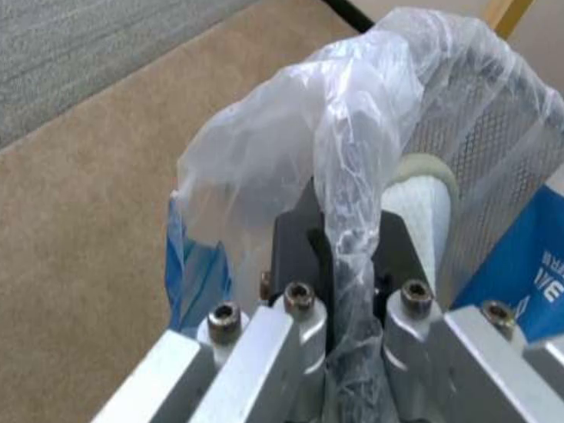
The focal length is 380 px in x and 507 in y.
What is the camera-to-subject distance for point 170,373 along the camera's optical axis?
76 mm

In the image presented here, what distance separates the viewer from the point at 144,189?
64.0cm

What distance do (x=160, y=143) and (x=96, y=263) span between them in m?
0.223

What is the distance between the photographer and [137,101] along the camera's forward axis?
29.25 inches

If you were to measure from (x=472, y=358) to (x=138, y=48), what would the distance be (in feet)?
2.877

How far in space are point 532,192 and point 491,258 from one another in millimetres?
33

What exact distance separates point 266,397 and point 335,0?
1408 mm

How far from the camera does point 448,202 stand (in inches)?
7.51

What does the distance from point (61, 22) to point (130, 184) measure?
34.9 centimetres

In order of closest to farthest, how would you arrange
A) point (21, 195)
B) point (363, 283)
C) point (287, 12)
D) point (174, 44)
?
1. point (363, 283)
2. point (21, 195)
3. point (174, 44)
4. point (287, 12)

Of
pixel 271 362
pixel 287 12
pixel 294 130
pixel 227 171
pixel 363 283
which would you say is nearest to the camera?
pixel 271 362

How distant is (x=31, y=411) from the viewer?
0.431m

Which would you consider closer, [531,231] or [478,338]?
[478,338]

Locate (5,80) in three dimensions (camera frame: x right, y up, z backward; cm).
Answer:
(-46.5, 16.6, -65.3)

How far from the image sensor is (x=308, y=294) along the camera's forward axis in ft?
0.305

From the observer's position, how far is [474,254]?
0.204 m

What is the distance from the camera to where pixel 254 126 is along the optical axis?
0.481 feet

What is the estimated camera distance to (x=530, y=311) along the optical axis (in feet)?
0.542

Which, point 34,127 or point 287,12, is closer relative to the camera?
point 34,127

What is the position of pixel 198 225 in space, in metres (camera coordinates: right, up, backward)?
(-0.038, -0.005, -0.175)

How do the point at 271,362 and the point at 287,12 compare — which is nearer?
the point at 271,362

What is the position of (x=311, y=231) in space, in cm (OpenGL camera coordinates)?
(0.9, -0.5, -11.4)

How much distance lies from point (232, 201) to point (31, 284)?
45.6cm
